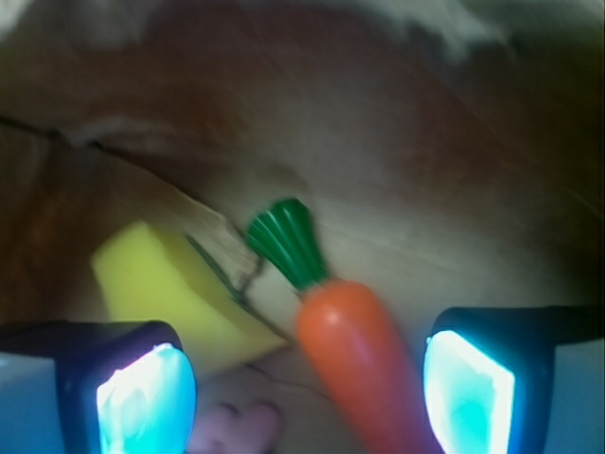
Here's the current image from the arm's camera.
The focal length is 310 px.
The estimated depth of point (416, 181) from the camera is 101 mm.
A string stretched from point (311, 190) to the yellow wedge at (156, 284) would measure 62 mm.
Of the two, point (311, 190) and the yellow wedge at (156, 284), the one nearest the camera is the yellow wedge at (156, 284).
The image puts point (410, 297) at a depth of 108 mm.
When point (392, 408) and point (222, 253) are compared by camera distance, the farther is point (222, 253).
